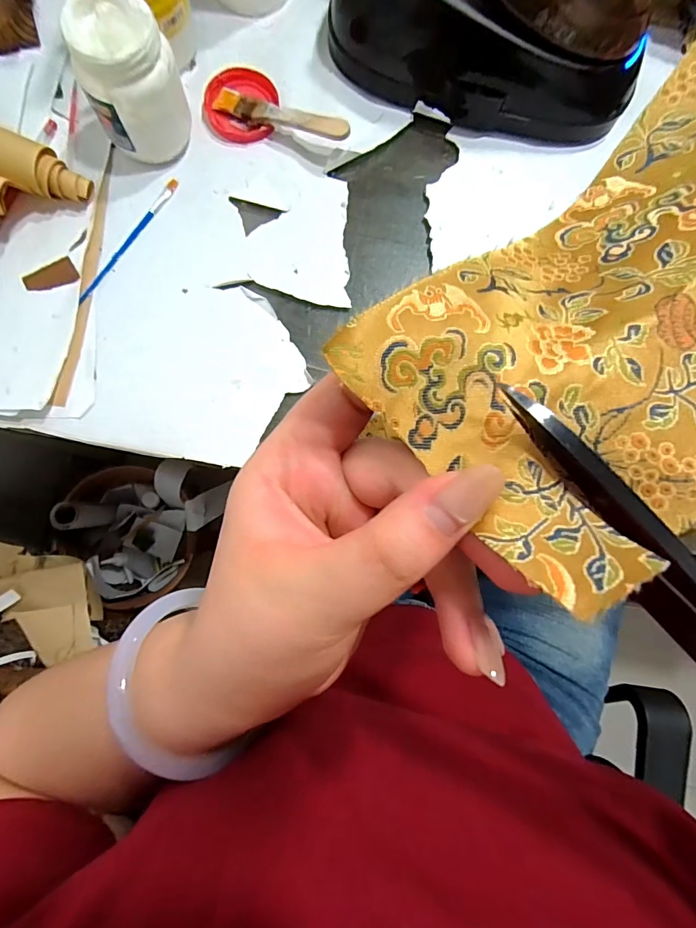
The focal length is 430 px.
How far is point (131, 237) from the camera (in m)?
0.39
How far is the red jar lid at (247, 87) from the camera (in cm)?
41.2
